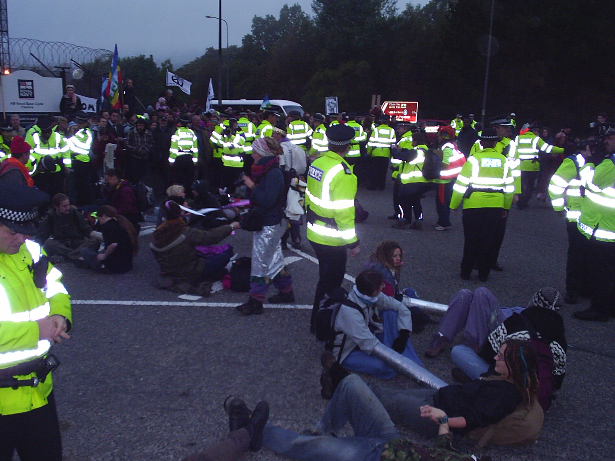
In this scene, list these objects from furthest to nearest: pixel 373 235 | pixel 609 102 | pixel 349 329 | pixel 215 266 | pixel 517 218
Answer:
pixel 609 102 > pixel 517 218 > pixel 373 235 > pixel 215 266 > pixel 349 329

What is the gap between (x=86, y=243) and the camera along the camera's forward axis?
26.4ft

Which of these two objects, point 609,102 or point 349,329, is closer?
point 349,329

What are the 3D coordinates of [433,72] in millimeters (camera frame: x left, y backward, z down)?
(-8200, -36517, -10258)

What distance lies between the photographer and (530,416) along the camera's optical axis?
3.67 m

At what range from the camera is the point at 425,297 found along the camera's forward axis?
6.77 m

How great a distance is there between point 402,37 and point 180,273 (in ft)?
144

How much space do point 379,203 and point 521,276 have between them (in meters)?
5.86

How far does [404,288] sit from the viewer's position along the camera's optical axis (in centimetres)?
701

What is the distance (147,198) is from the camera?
10.2 m

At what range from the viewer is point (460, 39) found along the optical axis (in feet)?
111

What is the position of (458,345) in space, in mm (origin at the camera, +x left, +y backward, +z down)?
(-1323, -4904, 1009)

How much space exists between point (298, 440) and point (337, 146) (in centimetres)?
270

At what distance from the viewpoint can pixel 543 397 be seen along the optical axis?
397cm

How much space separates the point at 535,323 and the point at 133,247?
547 cm

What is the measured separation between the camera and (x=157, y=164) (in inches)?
537

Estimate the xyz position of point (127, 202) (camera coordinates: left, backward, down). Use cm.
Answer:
(274, -852, -42)

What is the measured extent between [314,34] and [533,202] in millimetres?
43663

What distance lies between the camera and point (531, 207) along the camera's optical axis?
526 inches

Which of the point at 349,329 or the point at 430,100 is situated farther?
the point at 430,100

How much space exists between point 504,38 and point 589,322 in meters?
29.0

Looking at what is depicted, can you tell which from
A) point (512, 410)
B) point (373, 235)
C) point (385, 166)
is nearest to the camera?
point (512, 410)

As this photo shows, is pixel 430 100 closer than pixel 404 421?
No
